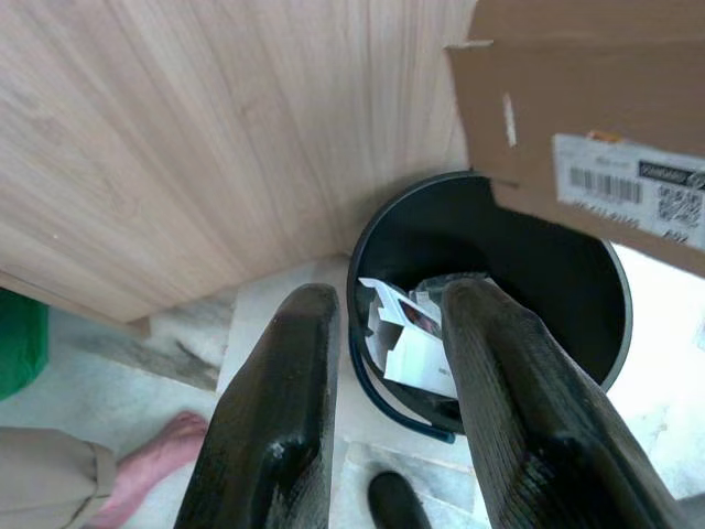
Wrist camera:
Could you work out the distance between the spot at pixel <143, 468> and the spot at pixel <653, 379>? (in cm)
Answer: Approx. 78.6 cm
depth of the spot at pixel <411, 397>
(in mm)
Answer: Approx. 457 mm
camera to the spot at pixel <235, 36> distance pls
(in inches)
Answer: Approx. 12.6 in
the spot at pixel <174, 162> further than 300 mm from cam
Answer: Yep
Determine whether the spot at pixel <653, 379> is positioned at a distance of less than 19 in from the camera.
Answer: Nope
